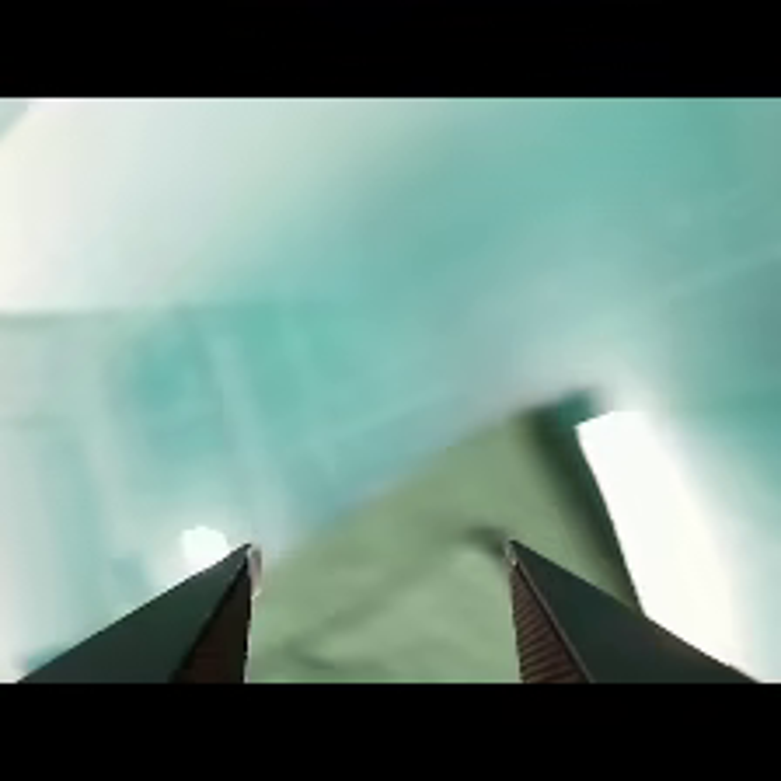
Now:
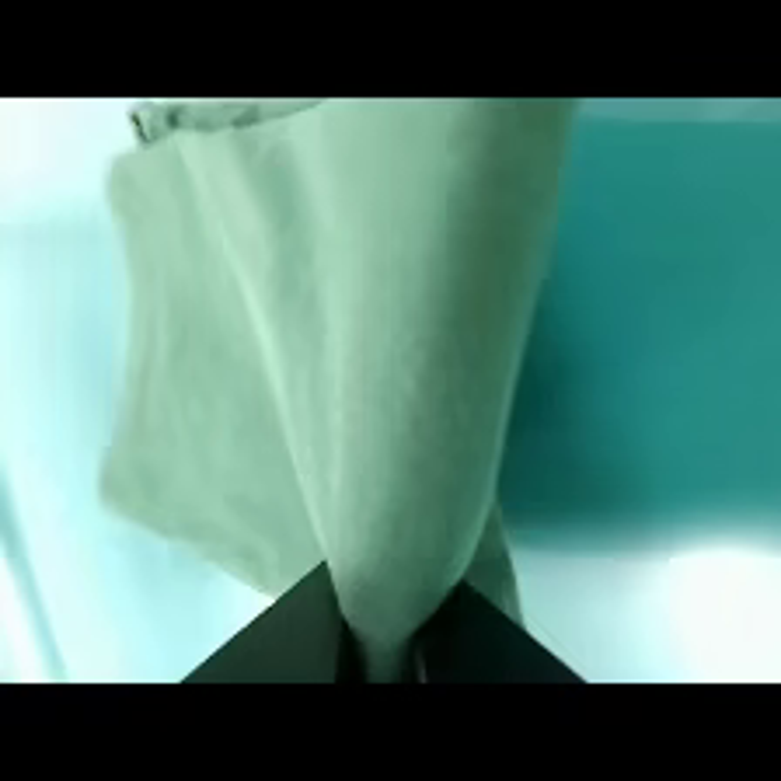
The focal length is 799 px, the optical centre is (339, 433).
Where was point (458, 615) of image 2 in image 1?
on the gripper
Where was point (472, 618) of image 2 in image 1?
on the gripper
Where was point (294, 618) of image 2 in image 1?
on the gripper
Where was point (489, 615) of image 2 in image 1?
on the gripper
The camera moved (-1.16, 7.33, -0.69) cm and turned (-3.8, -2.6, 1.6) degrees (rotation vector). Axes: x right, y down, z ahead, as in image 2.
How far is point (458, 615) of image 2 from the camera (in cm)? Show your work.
Same point in image 1: it moves with the camera, so can't triangulate
Estimated depth ≈ 15.0 cm
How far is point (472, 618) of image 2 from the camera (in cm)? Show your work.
Same point in image 1: it moves with the camera, so can't triangulate
Estimated depth ≈ 14.8 cm
